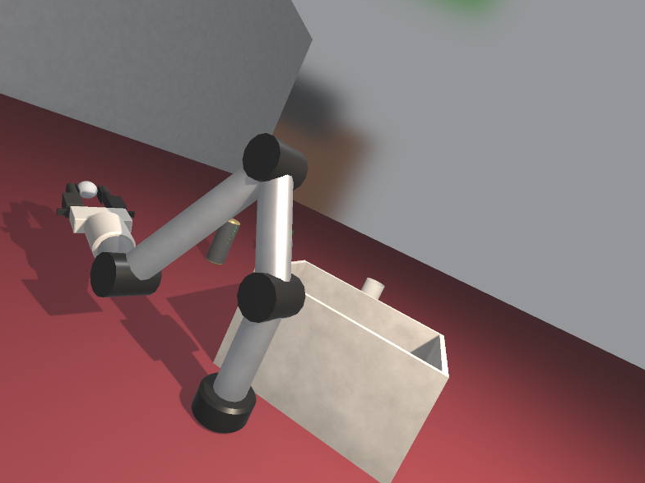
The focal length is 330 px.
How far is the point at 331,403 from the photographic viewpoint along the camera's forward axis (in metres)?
0.461

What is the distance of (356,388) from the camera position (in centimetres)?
45.0

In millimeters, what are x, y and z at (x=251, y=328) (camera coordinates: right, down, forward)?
(-84, 102, 392)

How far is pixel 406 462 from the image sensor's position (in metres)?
0.502

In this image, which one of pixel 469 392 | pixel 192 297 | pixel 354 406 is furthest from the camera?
pixel 469 392

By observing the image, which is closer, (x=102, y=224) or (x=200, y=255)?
(x=102, y=224)

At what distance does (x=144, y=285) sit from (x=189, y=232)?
0.100 meters

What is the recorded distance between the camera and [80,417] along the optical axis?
0.340m

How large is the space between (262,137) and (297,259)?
1.099m

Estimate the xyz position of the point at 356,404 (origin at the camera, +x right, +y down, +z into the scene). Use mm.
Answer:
(45, 219, 450)

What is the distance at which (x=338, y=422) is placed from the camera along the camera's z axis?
45.7 centimetres

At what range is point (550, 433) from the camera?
86.1cm

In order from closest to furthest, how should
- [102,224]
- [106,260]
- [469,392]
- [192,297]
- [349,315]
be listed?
[106,260], [102,224], [349,315], [192,297], [469,392]

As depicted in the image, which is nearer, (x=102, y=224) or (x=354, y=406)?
(x=354, y=406)

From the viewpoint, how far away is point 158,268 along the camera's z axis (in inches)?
16.99

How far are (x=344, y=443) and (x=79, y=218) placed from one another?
0.509m

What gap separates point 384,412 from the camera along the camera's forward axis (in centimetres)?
43.8

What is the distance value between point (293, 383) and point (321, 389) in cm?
4.2

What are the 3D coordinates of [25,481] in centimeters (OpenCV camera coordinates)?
(-24.0, 19.4, 26.9)

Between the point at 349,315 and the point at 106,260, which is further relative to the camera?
the point at 349,315

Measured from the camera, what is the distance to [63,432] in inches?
12.57

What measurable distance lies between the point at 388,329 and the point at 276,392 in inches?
9.53

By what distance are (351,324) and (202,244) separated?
76.0 centimetres
